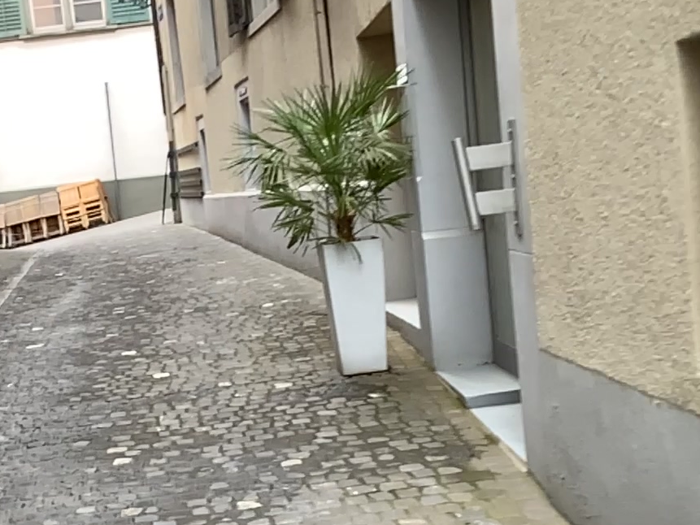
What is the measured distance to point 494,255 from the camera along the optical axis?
4894 mm

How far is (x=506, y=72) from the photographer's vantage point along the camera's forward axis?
14.7 ft

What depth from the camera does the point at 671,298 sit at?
3137 mm

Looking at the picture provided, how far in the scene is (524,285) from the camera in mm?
4528

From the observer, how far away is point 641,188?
10.7 feet

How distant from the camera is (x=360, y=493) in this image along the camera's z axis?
4.74 metres

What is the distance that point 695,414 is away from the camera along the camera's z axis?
9.71 ft

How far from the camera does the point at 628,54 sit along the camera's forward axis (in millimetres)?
3257
